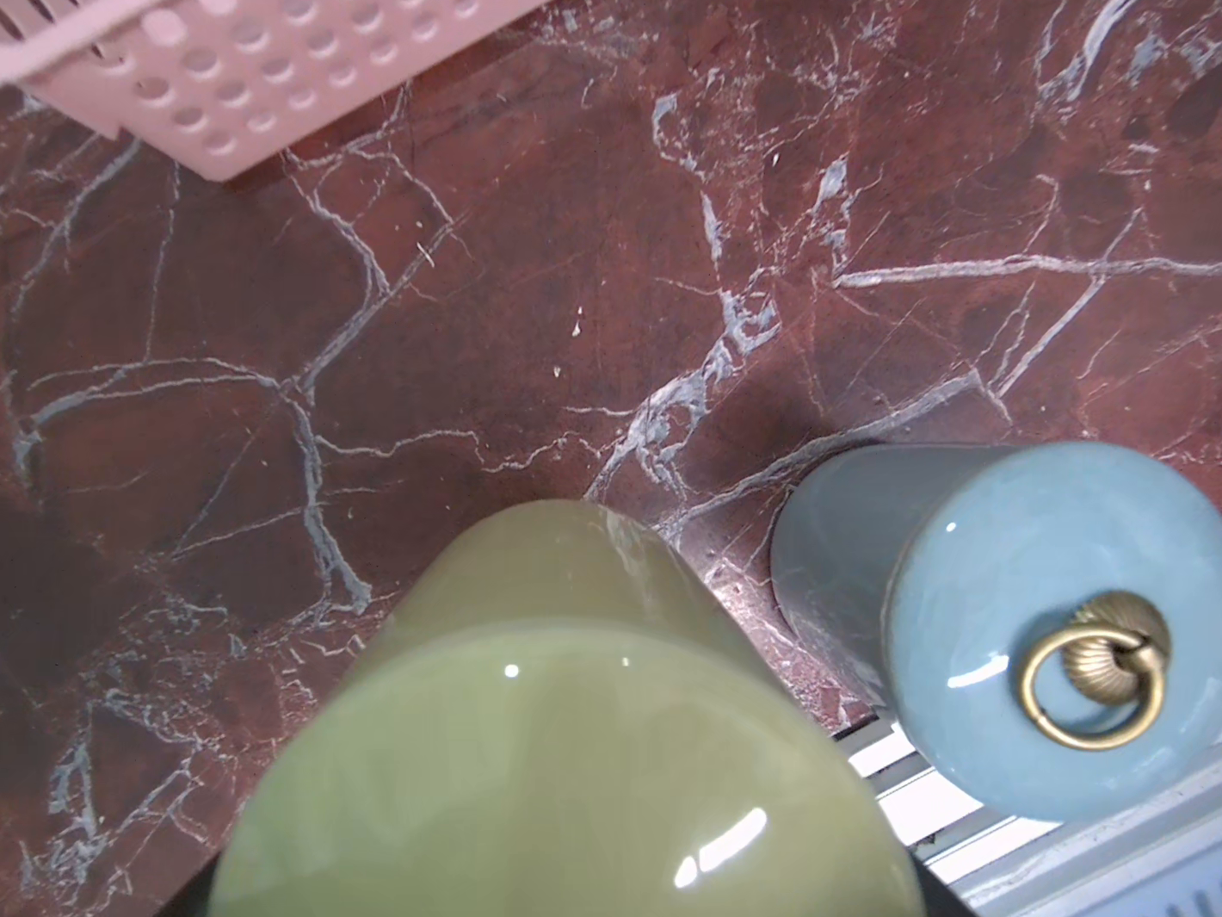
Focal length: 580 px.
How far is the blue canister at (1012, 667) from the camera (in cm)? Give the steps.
True span ≈ 7.5 cm
Opposite edges: (1009, 448), (1014, 814)
Apparent span = √((1014 − 1009)² + (814 − 448)²) = 366 px
Distance from the camera = focal length × true span / apparent span = 580 × 7.5 / 366 = 11.9 cm
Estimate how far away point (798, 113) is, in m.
0.202
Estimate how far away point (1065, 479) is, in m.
0.122
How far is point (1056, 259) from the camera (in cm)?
20.4
